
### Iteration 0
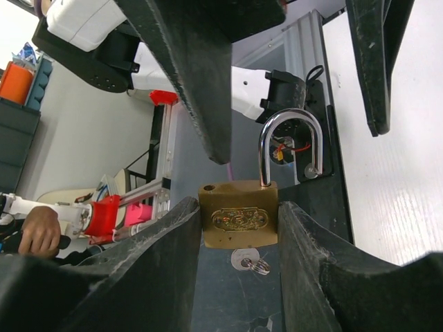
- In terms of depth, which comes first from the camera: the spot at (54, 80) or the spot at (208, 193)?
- the spot at (208, 193)

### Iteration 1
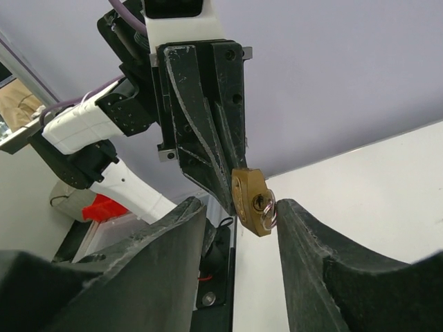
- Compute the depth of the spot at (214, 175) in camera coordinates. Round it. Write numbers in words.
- twenty-one centimetres
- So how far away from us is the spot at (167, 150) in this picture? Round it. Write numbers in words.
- twenty-six centimetres
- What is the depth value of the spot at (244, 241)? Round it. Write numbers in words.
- seventy-one centimetres
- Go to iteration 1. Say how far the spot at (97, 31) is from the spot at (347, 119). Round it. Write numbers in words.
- sixty-two centimetres
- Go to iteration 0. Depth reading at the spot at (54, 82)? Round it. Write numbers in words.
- two hundred twenty-seven centimetres
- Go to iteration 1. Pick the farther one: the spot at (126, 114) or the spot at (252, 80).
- the spot at (252, 80)
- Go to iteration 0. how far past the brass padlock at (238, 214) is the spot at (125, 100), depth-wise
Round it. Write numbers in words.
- two hundred fifty centimetres
